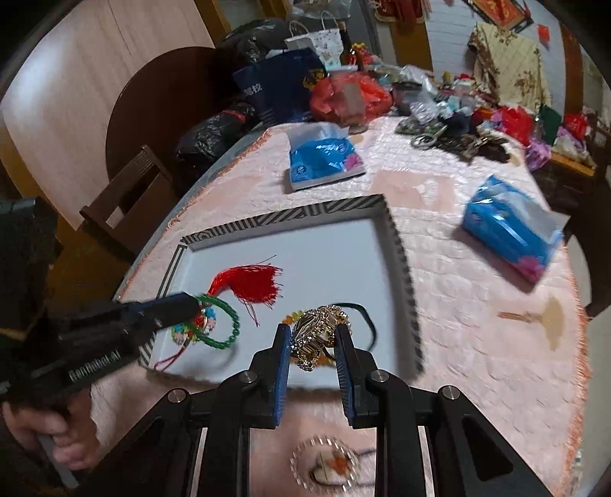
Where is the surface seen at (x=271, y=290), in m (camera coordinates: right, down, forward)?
(-0.045, 0.024, 0.287)

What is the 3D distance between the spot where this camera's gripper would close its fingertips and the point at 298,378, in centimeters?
11.2

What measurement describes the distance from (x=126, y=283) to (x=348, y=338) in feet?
1.70

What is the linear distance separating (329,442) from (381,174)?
398 mm

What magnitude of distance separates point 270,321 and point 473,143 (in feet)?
1.60

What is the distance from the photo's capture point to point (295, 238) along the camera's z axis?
32.7 cm

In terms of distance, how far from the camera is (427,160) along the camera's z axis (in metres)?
0.37

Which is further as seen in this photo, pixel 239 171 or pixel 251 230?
pixel 239 171

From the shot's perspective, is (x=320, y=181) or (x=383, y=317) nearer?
(x=383, y=317)

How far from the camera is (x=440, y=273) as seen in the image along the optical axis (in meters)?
0.24

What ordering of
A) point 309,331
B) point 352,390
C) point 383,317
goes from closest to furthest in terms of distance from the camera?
point 352,390
point 309,331
point 383,317

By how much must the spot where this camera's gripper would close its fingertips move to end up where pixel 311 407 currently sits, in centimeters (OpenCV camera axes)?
(0.3, 9.3, 6.8)

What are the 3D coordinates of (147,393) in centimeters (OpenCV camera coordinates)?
(-22.6, 17.3, 24.2)

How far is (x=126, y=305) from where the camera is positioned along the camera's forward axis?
14.2 centimetres

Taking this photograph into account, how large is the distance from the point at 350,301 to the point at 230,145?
32.71 inches

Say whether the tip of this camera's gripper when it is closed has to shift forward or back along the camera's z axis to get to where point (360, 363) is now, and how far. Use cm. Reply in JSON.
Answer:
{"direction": "back", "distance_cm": 4.0}

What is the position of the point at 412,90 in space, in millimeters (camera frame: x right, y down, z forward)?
(275, -473, 433)

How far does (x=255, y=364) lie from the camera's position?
0.295 ft

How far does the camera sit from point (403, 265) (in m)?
0.23

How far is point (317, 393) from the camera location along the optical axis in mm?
203

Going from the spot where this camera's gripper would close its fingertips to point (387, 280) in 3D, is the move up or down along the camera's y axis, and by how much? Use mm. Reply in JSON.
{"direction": "up", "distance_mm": 27}

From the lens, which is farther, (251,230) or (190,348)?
(251,230)

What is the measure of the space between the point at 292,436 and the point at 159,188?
0.96 meters

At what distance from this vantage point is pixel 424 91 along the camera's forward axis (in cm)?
40.9

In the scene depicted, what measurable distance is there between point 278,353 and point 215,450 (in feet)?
0.17

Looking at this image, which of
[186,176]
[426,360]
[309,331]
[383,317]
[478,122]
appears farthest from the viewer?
[186,176]

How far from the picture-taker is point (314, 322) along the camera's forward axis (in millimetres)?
132
